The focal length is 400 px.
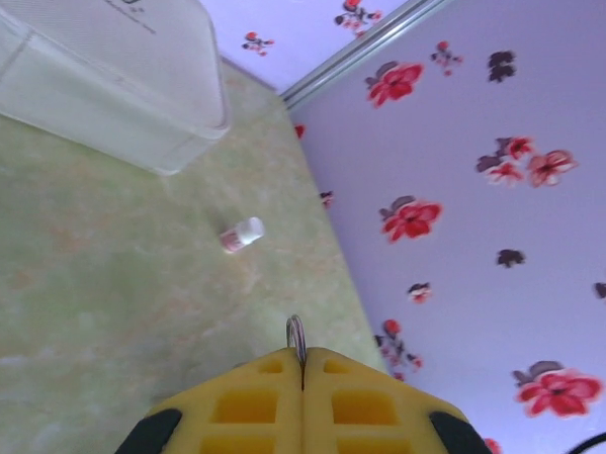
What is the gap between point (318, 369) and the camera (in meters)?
0.079

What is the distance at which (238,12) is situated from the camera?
0.641 m

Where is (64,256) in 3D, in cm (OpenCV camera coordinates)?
(-19.4, 2.4, 31.8)

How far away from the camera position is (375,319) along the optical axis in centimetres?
77.7

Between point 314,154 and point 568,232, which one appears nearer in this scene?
point 568,232

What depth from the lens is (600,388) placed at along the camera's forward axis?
0.596 m

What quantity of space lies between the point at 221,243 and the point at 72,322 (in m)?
0.207

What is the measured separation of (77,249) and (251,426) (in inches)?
12.82

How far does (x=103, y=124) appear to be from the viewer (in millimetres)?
357

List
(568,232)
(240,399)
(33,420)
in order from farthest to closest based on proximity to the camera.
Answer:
1. (568,232)
2. (33,420)
3. (240,399)

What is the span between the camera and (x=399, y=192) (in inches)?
30.41

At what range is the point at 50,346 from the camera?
0.926 feet

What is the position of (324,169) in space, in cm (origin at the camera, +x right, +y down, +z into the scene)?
(4.6, -12.5, 86.2)

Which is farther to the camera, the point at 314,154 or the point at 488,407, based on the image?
the point at 314,154

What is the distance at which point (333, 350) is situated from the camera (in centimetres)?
59.2

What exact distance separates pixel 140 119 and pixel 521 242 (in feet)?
1.992

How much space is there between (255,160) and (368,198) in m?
0.266

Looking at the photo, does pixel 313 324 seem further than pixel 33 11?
Yes

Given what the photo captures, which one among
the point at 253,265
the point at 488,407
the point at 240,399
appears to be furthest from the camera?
the point at 488,407

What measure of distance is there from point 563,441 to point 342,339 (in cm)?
37.2

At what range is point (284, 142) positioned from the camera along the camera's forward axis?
0.772 meters

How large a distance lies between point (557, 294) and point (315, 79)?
61.1cm

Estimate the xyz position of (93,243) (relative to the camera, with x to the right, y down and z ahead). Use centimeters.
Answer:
(-18.4, 1.4, 34.5)
